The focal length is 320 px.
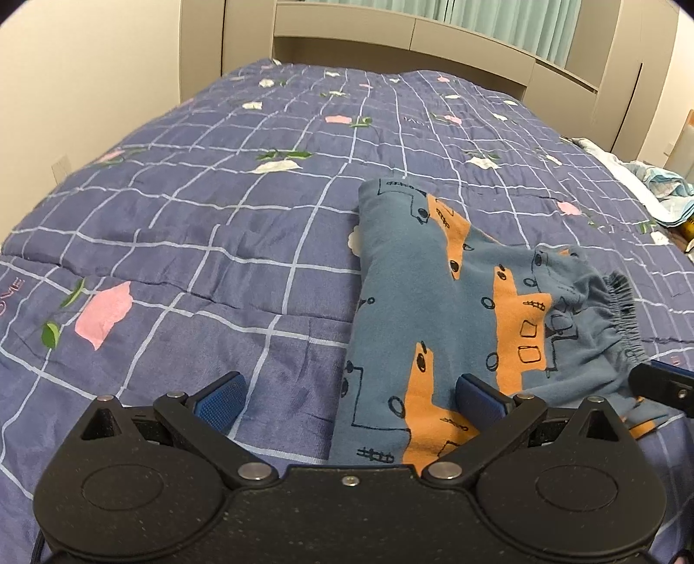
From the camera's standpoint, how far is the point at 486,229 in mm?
288

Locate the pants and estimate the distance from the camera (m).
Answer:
[460, 313], 0.173 m

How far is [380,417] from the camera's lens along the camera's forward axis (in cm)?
12.8

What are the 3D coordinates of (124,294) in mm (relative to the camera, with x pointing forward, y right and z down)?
(174, -148, -3)

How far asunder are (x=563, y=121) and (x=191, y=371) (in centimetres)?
210.1

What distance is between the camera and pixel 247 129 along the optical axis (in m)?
0.386

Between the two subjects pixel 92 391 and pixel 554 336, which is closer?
pixel 92 391

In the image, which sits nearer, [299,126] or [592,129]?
[299,126]

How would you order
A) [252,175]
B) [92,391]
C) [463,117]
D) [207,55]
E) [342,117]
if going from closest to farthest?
[92,391] → [252,175] → [342,117] → [463,117] → [207,55]

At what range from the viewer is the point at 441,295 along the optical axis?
0.544 feet

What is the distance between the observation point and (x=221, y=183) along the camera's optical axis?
0.912 feet

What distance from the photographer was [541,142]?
599mm

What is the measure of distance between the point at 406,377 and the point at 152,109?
1.785 meters

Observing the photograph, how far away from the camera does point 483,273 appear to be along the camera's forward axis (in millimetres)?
199

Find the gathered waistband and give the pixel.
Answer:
[625, 308]

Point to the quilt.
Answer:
(195, 243)

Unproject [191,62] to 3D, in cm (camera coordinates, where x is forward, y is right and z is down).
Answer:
(127.9, -89.5, -131.6)

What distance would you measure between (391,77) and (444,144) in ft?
2.468

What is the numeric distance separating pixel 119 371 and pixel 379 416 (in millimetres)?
136

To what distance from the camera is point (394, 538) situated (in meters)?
0.043
